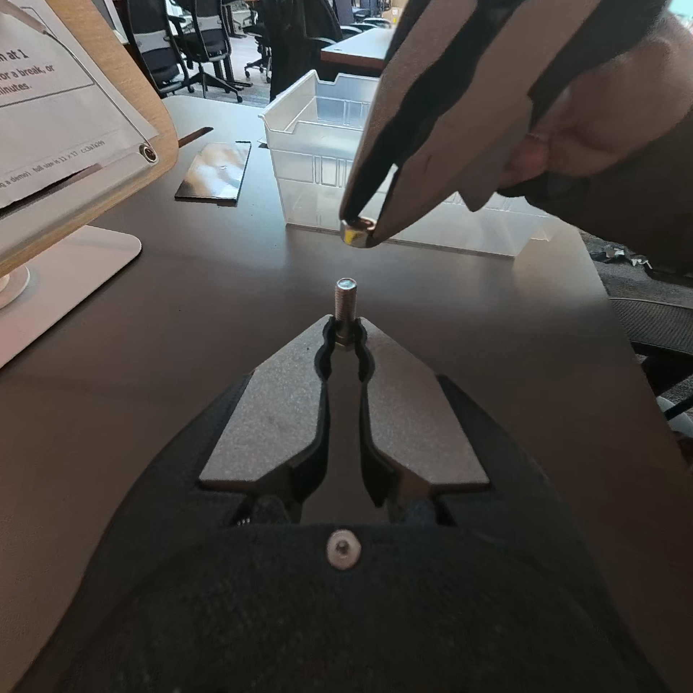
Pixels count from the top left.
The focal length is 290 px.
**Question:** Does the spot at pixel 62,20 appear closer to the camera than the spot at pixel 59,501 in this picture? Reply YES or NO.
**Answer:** NO

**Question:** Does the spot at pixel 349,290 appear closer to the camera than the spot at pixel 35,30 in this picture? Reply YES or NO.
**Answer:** YES

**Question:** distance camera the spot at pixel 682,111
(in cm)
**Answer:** 13.7

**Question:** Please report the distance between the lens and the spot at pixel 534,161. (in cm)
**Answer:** 16.1

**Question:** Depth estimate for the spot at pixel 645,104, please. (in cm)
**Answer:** 13.2

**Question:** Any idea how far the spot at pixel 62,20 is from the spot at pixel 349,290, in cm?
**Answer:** 28.0

